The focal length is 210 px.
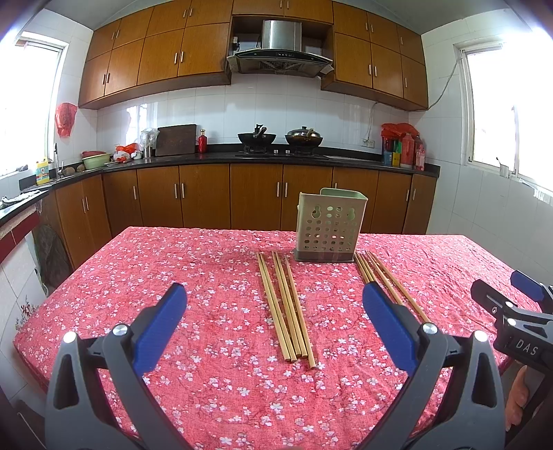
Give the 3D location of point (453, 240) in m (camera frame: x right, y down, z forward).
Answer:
(0.648, 0.051, 0.572)

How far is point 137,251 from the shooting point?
0.416 meters

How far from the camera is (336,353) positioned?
0.724 feet

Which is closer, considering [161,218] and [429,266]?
[429,266]

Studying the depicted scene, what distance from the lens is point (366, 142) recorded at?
1988mm

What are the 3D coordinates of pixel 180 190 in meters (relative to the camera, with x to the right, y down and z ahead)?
(-0.701, -0.260, 1.435)

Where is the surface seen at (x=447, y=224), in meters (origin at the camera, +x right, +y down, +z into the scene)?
(1.609, -0.014, 1.509)

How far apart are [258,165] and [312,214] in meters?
1.136

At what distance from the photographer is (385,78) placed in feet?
4.657

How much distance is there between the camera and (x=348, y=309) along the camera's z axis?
297mm

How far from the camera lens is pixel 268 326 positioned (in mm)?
266

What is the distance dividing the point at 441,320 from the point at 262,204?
4.552 feet

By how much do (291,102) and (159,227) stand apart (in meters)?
1.788

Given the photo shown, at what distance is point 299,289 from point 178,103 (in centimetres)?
211.1

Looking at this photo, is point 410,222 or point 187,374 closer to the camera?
point 187,374

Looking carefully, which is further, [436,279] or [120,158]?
[120,158]

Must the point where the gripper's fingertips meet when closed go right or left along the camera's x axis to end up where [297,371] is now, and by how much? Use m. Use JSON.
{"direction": "right", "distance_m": 0.024}

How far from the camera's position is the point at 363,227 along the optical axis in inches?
67.27

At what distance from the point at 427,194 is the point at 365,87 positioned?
45.46 inches

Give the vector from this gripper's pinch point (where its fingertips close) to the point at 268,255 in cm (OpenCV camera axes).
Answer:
(-1.6, 2.8, 31.9)

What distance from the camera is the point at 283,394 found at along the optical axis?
0.169 meters

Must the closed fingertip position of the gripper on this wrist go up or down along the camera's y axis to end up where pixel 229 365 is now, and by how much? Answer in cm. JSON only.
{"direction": "down", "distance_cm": 12.3}

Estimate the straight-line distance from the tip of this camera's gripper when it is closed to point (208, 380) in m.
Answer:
0.157

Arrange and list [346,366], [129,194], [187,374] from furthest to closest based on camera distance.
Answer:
[129,194] → [346,366] → [187,374]

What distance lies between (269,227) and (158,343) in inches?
60.93

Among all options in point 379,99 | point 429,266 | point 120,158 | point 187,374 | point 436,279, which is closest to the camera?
point 187,374

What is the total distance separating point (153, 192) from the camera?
141.2cm
